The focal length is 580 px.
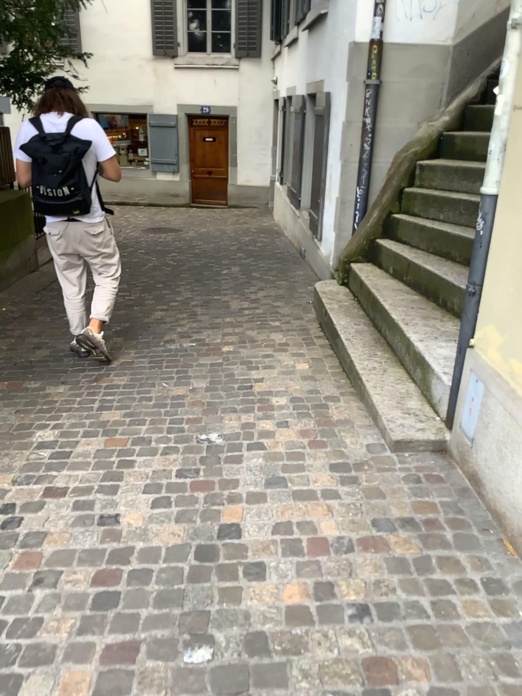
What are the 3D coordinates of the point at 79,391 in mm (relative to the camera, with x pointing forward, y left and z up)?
(3414, 1073, -303)

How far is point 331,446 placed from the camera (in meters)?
2.74

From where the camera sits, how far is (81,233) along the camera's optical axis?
3633mm

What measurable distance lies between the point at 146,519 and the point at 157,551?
0.20m

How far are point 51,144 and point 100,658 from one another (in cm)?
274

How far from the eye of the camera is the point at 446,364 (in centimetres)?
292

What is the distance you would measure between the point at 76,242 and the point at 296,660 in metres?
2.84

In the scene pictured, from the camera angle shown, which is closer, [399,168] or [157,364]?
[157,364]

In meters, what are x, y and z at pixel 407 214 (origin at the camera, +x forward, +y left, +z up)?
(4.68, -1.20, 1.02)

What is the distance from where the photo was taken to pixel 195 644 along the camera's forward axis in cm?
167

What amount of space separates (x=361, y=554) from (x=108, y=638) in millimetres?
872

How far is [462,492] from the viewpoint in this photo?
234cm

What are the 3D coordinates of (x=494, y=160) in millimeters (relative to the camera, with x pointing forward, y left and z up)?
(2250, -918, 703)

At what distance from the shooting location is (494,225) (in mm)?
2242

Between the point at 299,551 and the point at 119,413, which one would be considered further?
the point at 119,413

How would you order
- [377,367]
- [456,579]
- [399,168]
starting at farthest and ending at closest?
[399,168], [377,367], [456,579]

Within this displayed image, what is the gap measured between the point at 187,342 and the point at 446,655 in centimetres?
292

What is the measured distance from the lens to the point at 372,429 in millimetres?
2881

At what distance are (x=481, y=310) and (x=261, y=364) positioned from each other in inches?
65.7

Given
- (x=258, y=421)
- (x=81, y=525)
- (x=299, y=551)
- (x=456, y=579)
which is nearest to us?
(x=456, y=579)

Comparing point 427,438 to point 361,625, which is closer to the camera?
point 361,625

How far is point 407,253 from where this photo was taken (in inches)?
173

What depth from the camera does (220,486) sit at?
8.03 feet
